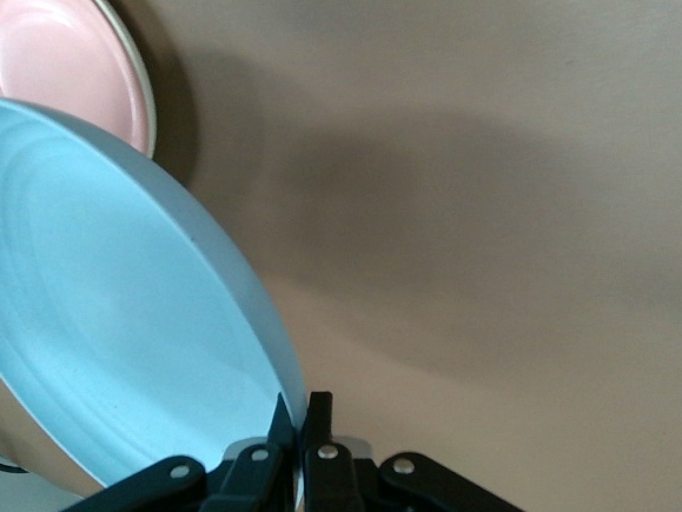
depth to the pink plate @ [51, 47] (meters) = 0.320
the surface at [636, 377] camera range (meters) = 0.319
line length the surface at [476, 239] to the pink plate @ [51, 47] (meters) = 0.330
